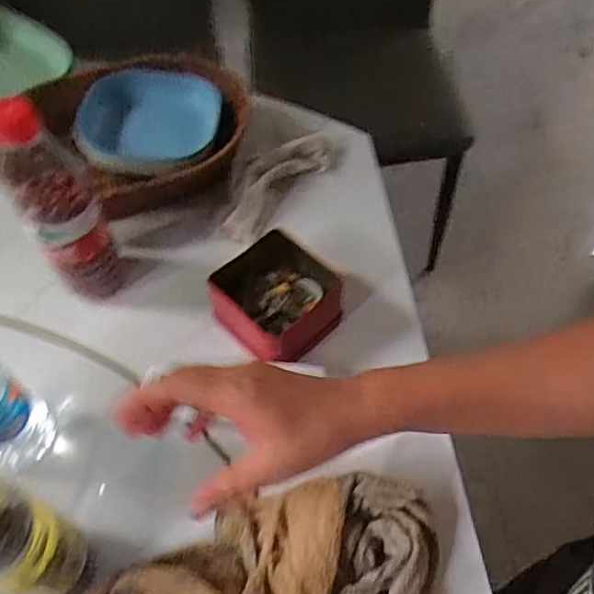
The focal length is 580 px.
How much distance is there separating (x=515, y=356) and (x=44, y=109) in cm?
54.5

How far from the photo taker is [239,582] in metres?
0.41

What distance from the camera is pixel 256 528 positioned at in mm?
444

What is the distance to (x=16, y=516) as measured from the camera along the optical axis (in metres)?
0.34

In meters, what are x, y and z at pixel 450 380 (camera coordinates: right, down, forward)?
(0.094, 0.051, 0.349)

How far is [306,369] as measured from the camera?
1.686ft

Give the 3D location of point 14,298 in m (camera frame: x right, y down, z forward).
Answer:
(-0.294, 0.002, 0.616)

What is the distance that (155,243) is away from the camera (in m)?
0.65

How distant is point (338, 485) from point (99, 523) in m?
0.20

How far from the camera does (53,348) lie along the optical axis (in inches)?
22.34

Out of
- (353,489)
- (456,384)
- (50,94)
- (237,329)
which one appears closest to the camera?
(456,384)

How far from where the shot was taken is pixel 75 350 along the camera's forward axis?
1.849ft

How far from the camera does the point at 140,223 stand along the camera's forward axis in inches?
26.17

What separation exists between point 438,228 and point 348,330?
3.224ft

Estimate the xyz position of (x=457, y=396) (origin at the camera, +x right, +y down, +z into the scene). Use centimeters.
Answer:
(9.8, 6.1, 34.7)

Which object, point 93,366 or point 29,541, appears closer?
point 29,541

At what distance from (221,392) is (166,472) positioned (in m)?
0.21

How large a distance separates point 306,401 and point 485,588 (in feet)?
0.75

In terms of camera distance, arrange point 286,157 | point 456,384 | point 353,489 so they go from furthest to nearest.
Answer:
point 286,157
point 353,489
point 456,384

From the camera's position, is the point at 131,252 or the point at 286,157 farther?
the point at 286,157

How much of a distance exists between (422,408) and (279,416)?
0.09 metres

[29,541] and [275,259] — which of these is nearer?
[29,541]

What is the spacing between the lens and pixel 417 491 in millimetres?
425
